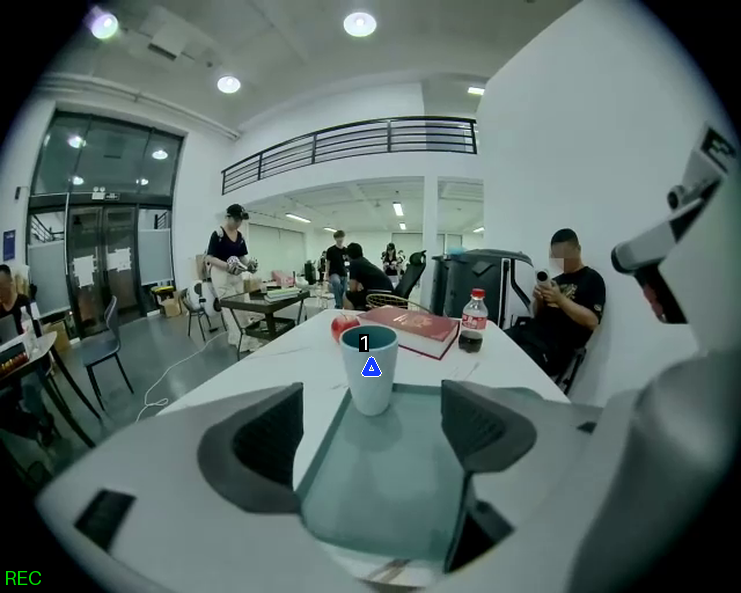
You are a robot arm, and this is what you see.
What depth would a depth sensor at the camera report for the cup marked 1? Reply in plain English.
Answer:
Somewhere near 20.3 centimetres.
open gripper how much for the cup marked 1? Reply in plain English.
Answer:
Looks like 6.3 centimetres.
